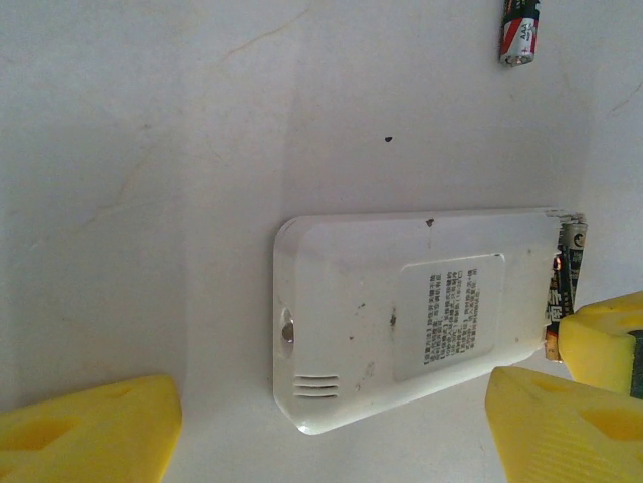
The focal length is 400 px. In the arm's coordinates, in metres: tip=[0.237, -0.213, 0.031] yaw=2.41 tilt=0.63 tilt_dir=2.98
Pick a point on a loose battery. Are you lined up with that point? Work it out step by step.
Loose battery: at (518, 30)
Going straight down, the gripper lands at: (328, 387)
Error right in the picture ≈ 0.077 m
Error up in the picture ≈ 0.096 m
Picture right, in the arm's axes = (cos(yaw), sin(yaw)) = (cos(2.41), sin(2.41)) = (-0.744, 0.668)
Picture up, in the arm's axes = (-sin(yaw), cos(yaw)) = (-0.668, -0.744)
Move = error right × picture right + error up × picture up = 0.077 × (-0.744, 0.668) + 0.096 × (-0.668, -0.744) = (-0.121, -0.020) m
New position = tip + move = (0.237, -0.213) + (-0.121, -0.020) = (0.116, -0.233) m
Distance to move = √((-0.121)² + (-0.020)²) = 0.123 m
Lined up (within 0.02 m)? 0.123 ≥ 0.02, so no
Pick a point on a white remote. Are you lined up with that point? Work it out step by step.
White remote: at (402, 312)
Going straight down, the gripper lands at: (328, 387)
Error right in the picture ≈ 0.021 m
Error up in the picture ≈ 0.015 m
Picture right, in the arm's axes = (cos(yaw), sin(yaw)) = (cos(2.41), sin(2.41)) = (-0.744, 0.668)
Picture up, in the arm's axes = (-sin(yaw), cos(yaw)) = (-0.668, -0.744)
Move = error right × picture right + error up × picture up = 0.021 × (-0.744, 0.668) + 0.015 × (-0.668, -0.744) = (-0.026, 0.003) m
New position = tip + move = (0.237, -0.213) + (-0.026, 0.003) = (0.211, -0.210) m
Distance to move = √((-0.026)² + 0.003²) = 0.026 m
Lined up (within 0.02 m)? 0.026 ≥ 0.02, so no
